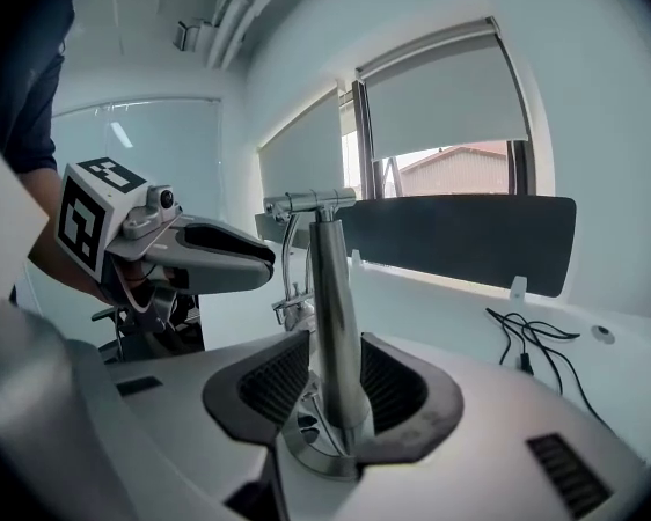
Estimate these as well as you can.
Question: Point (404,298) is it farther from camera than the upright post located at (331,316)?
Answer: Yes.

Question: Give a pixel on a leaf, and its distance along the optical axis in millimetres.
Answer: I can't see the leaf here.

